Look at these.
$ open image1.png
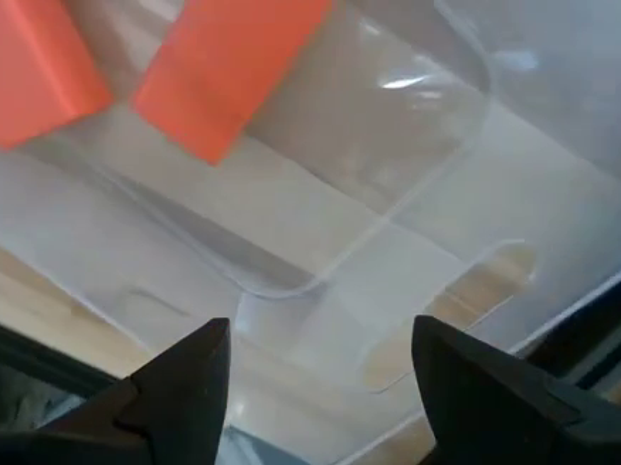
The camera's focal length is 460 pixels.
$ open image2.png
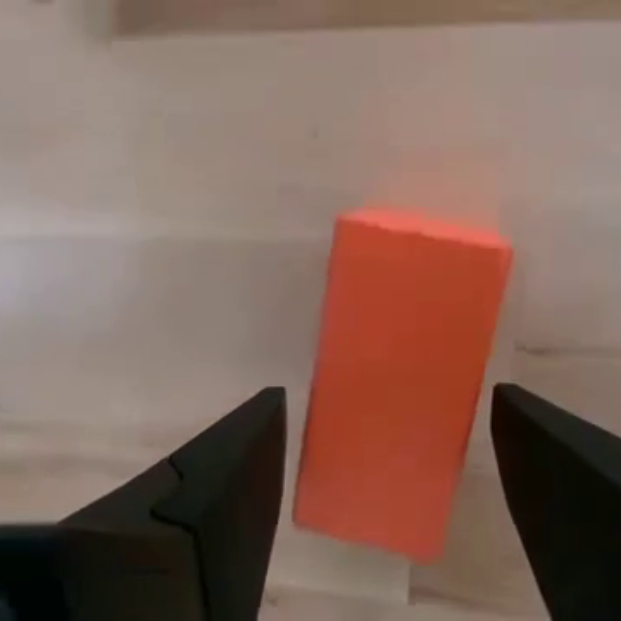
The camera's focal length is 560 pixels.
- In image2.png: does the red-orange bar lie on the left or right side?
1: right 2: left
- 1
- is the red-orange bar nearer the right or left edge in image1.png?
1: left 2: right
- 1
